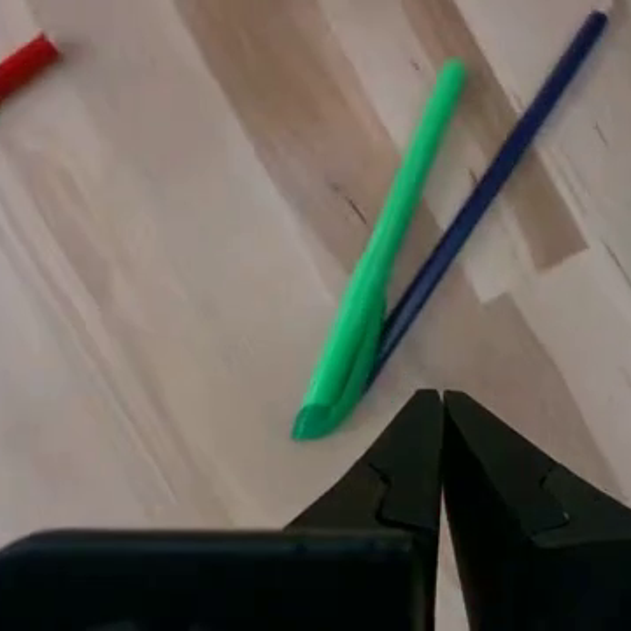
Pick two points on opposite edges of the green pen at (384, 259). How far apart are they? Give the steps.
Real size ≈ 13.6 cm
Endpoints: (316, 437), (461, 63)
Apparent size = √((461 − 316)² + (437 − 63)²) = 401 px
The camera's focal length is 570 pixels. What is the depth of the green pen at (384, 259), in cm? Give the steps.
Depth = focal length × real size ÷ apparent size = 570 × 13.6 ÷ 401 = 19.3 cm
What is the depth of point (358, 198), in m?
0.19
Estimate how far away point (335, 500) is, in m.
0.07
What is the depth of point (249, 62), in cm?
19.3
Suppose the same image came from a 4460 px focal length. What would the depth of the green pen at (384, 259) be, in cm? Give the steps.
Depth = focal length × real size ÷ apparent size = 4460 × 13.6 ÷ 401 = 151.3 cm
